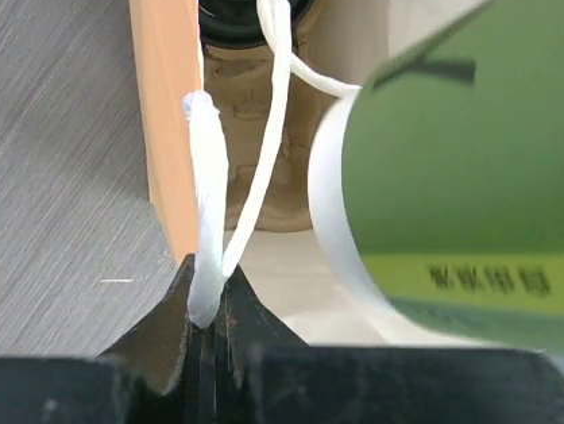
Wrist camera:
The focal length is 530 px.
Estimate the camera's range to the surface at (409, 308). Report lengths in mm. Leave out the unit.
109
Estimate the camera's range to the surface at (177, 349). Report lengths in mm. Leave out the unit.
81
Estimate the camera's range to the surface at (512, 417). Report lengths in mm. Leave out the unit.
34
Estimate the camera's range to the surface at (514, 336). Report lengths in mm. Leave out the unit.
91
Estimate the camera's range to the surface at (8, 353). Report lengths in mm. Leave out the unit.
377
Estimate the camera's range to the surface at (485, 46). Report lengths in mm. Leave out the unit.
79
